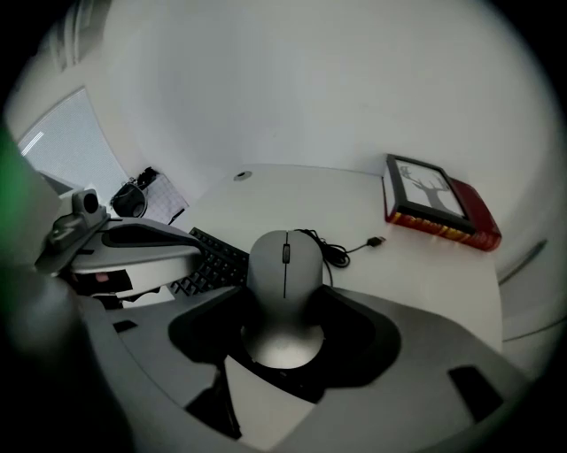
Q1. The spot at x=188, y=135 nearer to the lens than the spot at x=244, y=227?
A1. no

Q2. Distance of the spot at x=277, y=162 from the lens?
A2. 434 mm, roughly.

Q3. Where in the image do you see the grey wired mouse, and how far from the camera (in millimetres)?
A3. x=284, y=274, 94 mm

